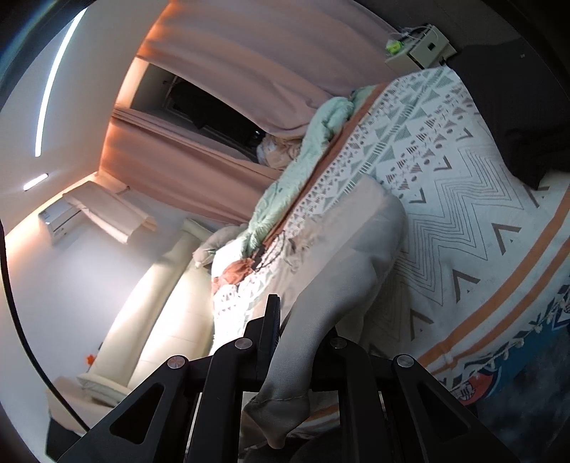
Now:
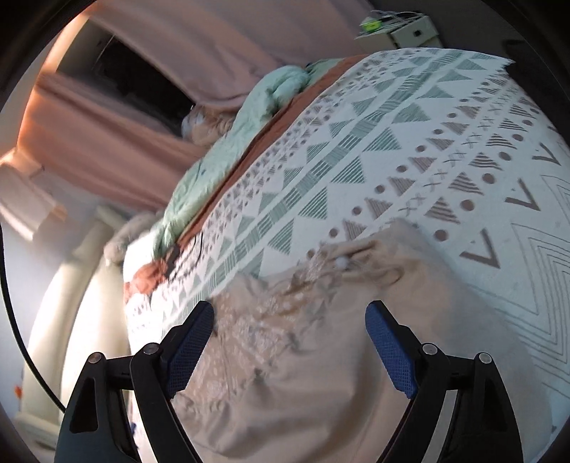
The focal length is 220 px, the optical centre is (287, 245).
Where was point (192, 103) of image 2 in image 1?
[264, 134]
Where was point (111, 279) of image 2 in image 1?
[200, 277]
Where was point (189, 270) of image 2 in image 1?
[274, 257]
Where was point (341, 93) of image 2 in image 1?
[371, 121]
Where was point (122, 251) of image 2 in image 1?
[211, 256]
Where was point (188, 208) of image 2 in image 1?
[270, 217]
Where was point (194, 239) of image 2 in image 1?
[277, 237]
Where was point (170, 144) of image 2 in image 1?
[248, 167]
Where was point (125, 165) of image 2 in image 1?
[210, 186]
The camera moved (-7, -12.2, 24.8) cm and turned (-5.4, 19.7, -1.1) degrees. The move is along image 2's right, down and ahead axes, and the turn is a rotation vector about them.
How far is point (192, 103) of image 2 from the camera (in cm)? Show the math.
In image 1: (264, 134)
Lens distortion: too large to triangulate
Depth by eye ~ 133.4 cm
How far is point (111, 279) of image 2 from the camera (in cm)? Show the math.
In image 1: (200, 277)
Lens distortion: too large to triangulate
Depth by eye ~ 108.0 cm
